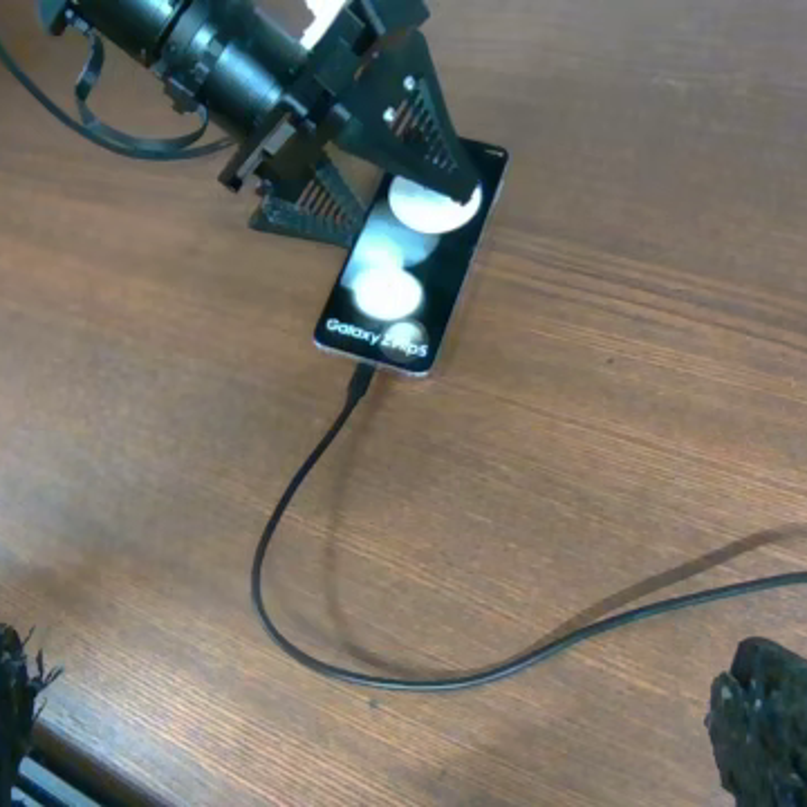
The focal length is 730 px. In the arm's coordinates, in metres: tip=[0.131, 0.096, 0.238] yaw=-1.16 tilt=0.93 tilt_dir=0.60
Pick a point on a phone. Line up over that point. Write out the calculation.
Phone: pixel (395, 294)
Going straight down, the gripper lands at: (529, 745)
Gap right in the image ≈ -0.056 m
Gap up in the image ≈ 0.238 m
Image right, in the arm's axes = (cos(yaw), sin(yaw)) = (cos(-1.16), sin(-1.16)) = (0.399, -0.917)
Image up, in the arm's axes = (-sin(yaw), cos(yaw)) = (0.917, 0.399)
Move = gap right × image right + gap up × image up = -0.056 × (0.399, -0.917) + 0.238 × (0.917, 0.399) = (0.196, 0.146) m
Goal = tip + move = (0.131, 0.096) + (0.196, 0.146) = (0.327, 0.242) m
Length of the move = √(0.196² + 0.146²) = 0.244 m
Already lined up (within 0.02 m)? 0.244 ≥ 0.02, so no
